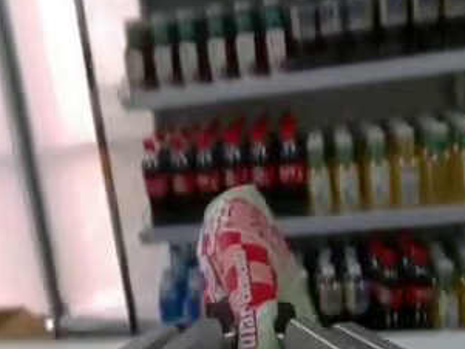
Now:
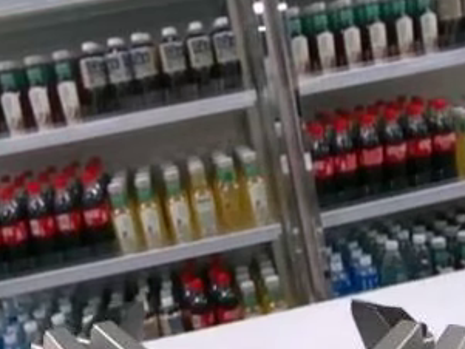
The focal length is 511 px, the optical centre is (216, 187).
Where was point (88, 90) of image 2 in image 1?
[297, 39]
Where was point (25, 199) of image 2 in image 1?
[221, 148]
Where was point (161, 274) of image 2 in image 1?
[344, 239]
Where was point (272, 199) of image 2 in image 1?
out of view
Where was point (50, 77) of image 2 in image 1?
[258, 24]
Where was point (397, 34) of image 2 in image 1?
out of view
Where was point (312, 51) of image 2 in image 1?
out of view
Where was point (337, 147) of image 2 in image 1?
out of view
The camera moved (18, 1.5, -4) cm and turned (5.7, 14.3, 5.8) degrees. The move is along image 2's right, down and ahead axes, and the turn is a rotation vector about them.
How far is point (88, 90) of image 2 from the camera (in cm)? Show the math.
In image 1: (297, 39)
Lens distortion: small
Corrected for the turn = (297, 39) rotated by (-5.7, -14.3, -5.8) degrees = (156, 93)
Shift in x = 156 - 88 = 68 px
Pixels from centre = 156 - 216 = -60 px
Depth = (focal length × move right - pixels from centre × move ahead) / shift = (511 × 18 - (-60) × (-4)) / 68 = (9198 - 240) / 68 = 8958 / 68 = 131.7 cm
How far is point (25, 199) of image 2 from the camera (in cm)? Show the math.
In image 1: (221, 148)
Lens distortion: small
Corrected for the turn = (221, 148) rotated by (-5.7, -14.3, -5.8) degrees = (90, 205)
Shift in x = 90 - 25 = 65 px
Pixels from centre = 90 - 216 = -126 px
Depth = (focal length × move right - pixels from centre × move ahead) / shift = (511 × 18 - (-126) × (-4)) / 65 = (9198 - 504) / 65 = 8694 / 65 = 133.8 cm
